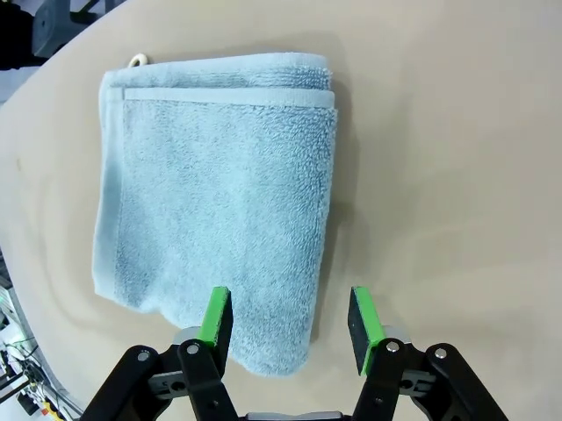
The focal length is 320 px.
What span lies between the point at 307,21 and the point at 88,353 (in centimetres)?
50.2

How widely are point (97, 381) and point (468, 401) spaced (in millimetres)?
548

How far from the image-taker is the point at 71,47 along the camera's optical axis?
22.4 centimetres

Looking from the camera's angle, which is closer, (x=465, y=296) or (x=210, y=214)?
(x=465, y=296)

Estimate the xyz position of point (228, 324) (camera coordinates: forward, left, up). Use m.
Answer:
(0.127, 0.022, -0.045)

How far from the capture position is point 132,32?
191mm

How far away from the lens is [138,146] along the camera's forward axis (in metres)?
0.195

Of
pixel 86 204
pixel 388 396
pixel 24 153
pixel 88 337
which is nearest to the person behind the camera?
pixel 388 396

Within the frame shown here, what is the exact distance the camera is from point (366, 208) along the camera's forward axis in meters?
0.161

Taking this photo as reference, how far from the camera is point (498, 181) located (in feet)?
0.422

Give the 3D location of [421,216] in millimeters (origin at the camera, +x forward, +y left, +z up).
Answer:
(150, -71, 1)

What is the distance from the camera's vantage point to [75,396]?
0.541 metres

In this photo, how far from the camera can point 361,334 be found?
0.374ft

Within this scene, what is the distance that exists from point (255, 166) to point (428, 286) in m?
0.112

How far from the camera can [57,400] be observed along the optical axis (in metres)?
1.252

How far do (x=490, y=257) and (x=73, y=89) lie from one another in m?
0.349

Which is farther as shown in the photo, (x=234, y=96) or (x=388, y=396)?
(x=234, y=96)

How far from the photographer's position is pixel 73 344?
0.408 m

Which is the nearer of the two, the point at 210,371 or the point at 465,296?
the point at 210,371

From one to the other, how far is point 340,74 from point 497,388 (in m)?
0.217

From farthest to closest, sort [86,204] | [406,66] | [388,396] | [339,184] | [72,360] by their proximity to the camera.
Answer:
[72,360] → [86,204] → [339,184] → [406,66] → [388,396]

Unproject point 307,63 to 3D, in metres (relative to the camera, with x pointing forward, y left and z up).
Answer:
(0.130, -0.011, 0.069)

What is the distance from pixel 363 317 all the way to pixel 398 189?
6.9 centimetres
